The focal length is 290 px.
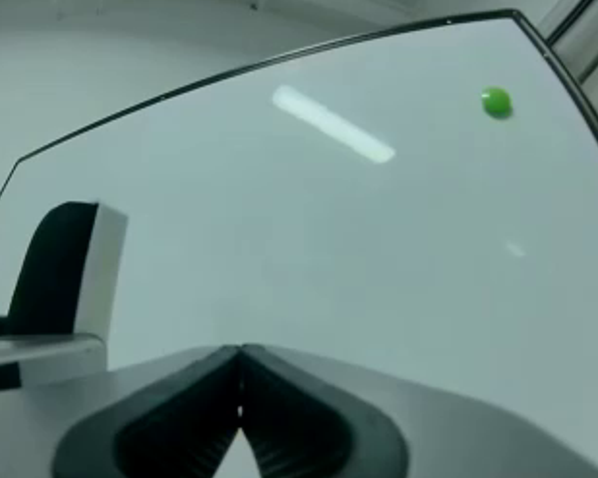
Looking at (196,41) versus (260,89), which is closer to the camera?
(260,89)

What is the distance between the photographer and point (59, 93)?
3.263 feet

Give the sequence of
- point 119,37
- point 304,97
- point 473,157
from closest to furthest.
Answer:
point 473,157 < point 304,97 < point 119,37

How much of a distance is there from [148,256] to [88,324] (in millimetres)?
199

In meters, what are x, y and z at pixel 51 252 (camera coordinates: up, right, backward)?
(-0.010, -0.112, -0.106)

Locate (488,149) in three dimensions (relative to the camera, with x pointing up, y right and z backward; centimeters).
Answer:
(7.1, 16.7, -23.2)

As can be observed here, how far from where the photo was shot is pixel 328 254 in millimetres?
240

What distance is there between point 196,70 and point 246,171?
1438 mm

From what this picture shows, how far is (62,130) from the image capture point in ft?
3.20

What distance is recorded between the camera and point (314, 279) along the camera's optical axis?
0.23 metres

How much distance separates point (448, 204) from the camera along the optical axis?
22.7 cm

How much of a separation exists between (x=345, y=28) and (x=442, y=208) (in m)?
2.34

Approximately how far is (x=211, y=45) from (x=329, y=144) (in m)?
1.67

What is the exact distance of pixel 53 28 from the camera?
3.378 feet

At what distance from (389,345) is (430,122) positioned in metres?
0.20

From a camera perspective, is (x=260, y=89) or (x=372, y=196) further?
(x=260, y=89)

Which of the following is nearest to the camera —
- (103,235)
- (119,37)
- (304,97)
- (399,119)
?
(103,235)

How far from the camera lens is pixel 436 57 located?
284 millimetres

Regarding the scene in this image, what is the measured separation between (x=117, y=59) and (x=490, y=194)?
1.71 meters

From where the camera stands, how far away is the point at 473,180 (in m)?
0.23

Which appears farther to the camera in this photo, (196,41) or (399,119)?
(196,41)

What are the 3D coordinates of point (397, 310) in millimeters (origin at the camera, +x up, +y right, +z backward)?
(-51, 70, -209)

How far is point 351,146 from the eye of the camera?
272mm
